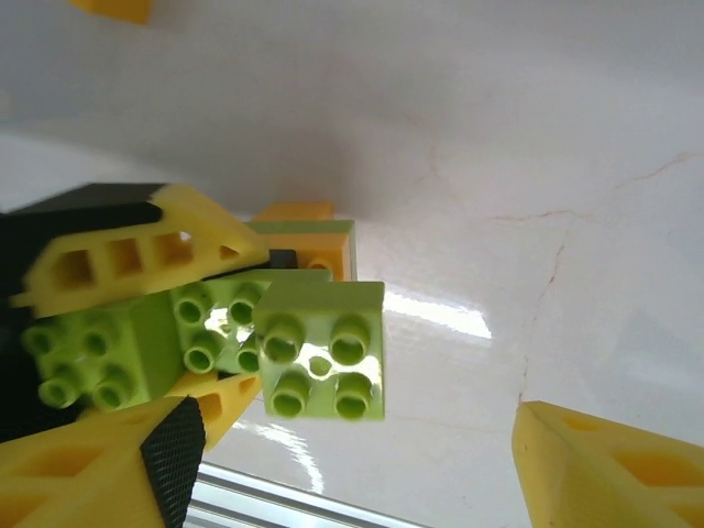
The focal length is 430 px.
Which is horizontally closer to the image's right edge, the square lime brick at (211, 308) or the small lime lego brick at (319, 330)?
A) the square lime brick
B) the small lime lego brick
B

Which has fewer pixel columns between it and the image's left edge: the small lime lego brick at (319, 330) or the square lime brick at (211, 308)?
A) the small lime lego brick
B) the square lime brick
B

